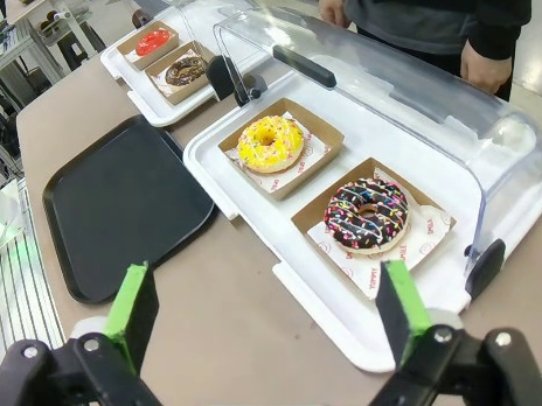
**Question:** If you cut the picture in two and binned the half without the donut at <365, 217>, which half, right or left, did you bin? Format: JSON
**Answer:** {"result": "left"}

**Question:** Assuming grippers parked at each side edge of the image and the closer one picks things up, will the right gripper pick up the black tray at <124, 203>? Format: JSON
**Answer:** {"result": "no"}

